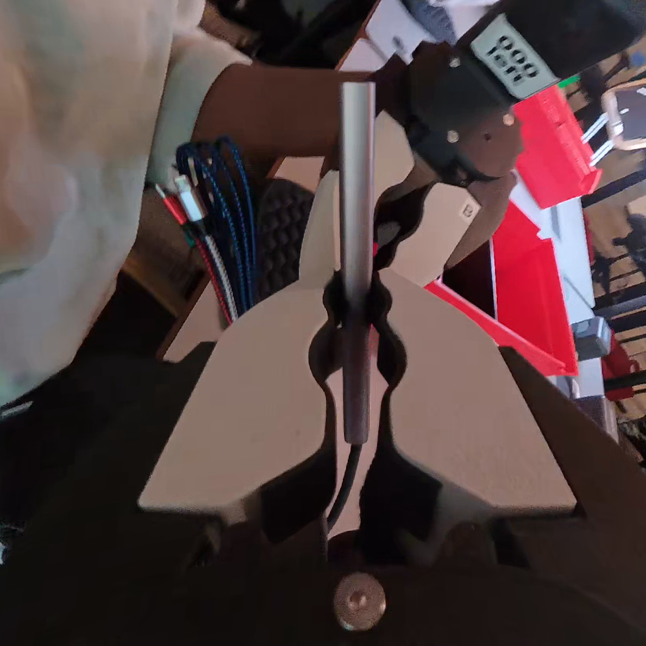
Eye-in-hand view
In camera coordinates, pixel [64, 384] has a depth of 26.0 cm.
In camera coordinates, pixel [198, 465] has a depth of 7.2 cm.
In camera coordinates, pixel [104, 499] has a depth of 6.9 cm.
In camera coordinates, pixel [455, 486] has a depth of 6.6 cm.
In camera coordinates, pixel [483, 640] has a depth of 4.8 cm.
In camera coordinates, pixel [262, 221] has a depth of 37.6 cm.
